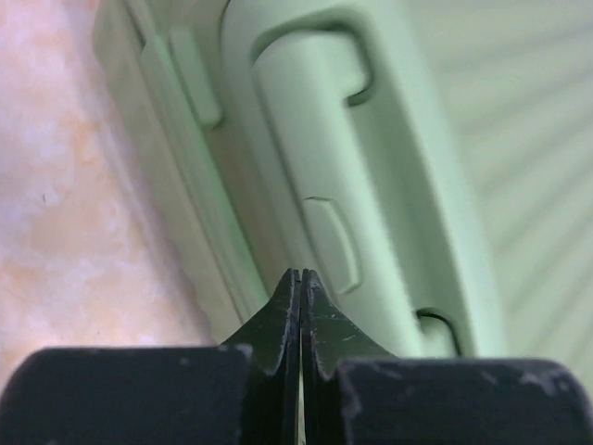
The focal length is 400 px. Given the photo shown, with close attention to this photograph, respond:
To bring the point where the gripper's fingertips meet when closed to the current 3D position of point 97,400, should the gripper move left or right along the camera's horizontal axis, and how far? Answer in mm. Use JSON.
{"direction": "left", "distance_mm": 17}

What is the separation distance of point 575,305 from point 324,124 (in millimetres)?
207

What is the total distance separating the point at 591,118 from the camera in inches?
11.15

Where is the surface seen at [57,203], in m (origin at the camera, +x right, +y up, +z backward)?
(-0.181, 0.014, -0.304)

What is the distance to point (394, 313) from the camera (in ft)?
0.515

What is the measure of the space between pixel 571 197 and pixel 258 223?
203 mm

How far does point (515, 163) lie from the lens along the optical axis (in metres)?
0.213

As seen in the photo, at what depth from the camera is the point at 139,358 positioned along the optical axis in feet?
0.110

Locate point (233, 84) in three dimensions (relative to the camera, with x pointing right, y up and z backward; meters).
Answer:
(-0.027, 0.058, -0.168)

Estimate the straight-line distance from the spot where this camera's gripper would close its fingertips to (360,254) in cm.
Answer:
2.5

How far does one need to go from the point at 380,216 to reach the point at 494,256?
0.074 m

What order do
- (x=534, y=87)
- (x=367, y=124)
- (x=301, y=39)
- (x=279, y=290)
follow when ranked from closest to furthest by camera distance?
(x=279, y=290) < (x=301, y=39) < (x=367, y=124) < (x=534, y=87)

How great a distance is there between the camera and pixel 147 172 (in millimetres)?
319

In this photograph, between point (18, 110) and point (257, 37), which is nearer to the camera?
point (257, 37)

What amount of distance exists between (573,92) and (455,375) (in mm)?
311

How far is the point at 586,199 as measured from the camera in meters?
0.264

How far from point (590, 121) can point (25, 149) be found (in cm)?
41.3

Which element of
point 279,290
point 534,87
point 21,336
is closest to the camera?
point 279,290

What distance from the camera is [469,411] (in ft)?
0.100

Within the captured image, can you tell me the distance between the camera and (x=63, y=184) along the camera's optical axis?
0.307 m

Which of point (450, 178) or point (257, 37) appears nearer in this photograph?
point (257, 37)

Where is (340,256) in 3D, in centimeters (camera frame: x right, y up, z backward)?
(1.7, -1.3, -15.6)

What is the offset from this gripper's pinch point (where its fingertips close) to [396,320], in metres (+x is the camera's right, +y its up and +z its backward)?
(0.038, -0.020, -0.010)

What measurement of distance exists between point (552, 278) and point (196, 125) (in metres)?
0.214

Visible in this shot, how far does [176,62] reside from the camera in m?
0.186

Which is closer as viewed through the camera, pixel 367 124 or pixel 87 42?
pixel 367 124

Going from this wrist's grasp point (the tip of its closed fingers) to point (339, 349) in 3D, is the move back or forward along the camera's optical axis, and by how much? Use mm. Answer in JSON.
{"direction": "back", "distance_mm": 75}
